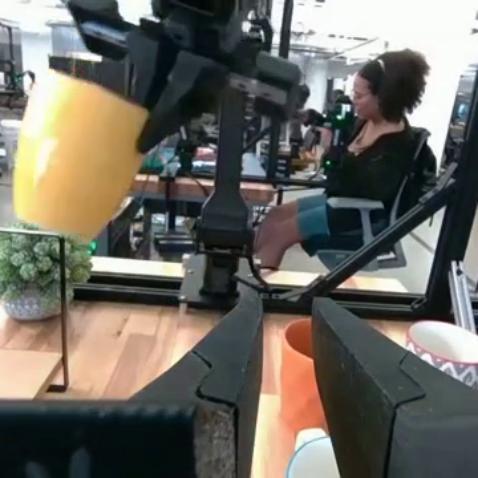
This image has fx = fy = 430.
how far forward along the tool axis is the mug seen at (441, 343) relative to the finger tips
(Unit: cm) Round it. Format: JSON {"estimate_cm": 29}
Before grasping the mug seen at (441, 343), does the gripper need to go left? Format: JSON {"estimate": false}
